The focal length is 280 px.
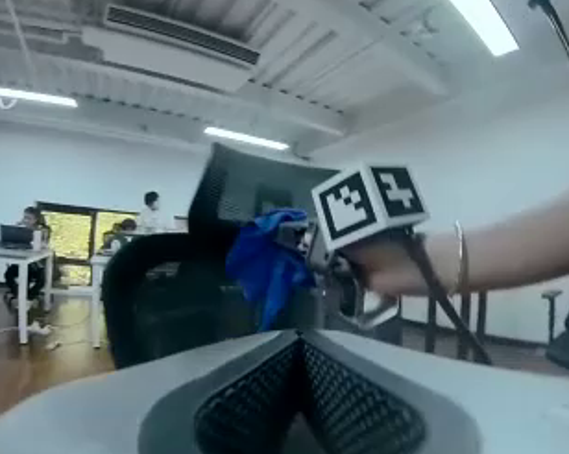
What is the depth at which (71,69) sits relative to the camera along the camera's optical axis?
8.932 ft

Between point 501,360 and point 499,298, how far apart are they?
2.004ft

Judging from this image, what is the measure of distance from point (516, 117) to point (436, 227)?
1.415 m

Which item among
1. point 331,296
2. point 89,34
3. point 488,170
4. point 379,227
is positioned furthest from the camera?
point 488,170

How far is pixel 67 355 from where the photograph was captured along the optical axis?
1.927 meters

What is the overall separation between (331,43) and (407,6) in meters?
0.838

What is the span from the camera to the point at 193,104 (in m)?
3.790

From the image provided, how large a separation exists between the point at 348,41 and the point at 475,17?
141.7 cm

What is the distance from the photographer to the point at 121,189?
13.557ft

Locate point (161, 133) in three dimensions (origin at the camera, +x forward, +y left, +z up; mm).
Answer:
(3954, 1901, 1398)

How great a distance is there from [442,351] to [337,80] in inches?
125.79

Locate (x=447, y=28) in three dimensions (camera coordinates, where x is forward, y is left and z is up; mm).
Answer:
(1973, -1525, 1820)

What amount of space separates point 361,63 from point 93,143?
13.385ft

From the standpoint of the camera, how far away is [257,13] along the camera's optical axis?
2.072 meters

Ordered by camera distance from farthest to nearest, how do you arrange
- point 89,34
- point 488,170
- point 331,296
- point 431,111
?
point 431,111, point 488,170, point 89,34, point 331,296

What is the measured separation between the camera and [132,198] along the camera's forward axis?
166.51 inches

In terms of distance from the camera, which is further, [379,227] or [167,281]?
[167,281]

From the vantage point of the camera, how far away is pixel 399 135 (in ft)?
10.533

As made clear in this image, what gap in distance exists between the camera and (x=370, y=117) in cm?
356.9

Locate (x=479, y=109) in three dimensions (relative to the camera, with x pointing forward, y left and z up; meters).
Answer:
(2.349, -2.010, 1.169)

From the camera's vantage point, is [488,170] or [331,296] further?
[488,170]

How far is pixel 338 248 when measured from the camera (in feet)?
0.862

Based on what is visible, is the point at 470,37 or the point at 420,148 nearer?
the point at 470,37
